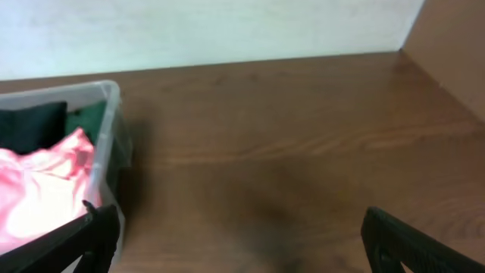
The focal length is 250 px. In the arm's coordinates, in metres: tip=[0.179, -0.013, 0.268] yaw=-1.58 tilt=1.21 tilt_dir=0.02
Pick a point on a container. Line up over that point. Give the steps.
Container: at (112, 120)
Going straight down, the gripper lands: below the image
Error right in the image ~ -0.199 m
Error up in the image ~ 0.224 m
Image right, in the arm's axes = (cos(yaw), sin(yaw)) = (cos(-1.58), sin(-1.58)) = (-0.009, -1.000)
Image up, in the arm's axes = (-sin(yaw), cos(yaw)) = (1.000, -0.009)
Move = error right * image right + error up * image up = -0.199 * (-0.009, -1.000) + 0.224 * (1.000, -0.009) = (0.226, 0.197) m
New position = tip + move = (0.179, -0.013) + (0.226, 0.197) = (0.405, 0.184) m
Distance to move = sqrt(0.226**2 + 0.197**2) = 0.300 m
Lined up before moving (within 0.02 m)? 0.300 >= 0.02, so no
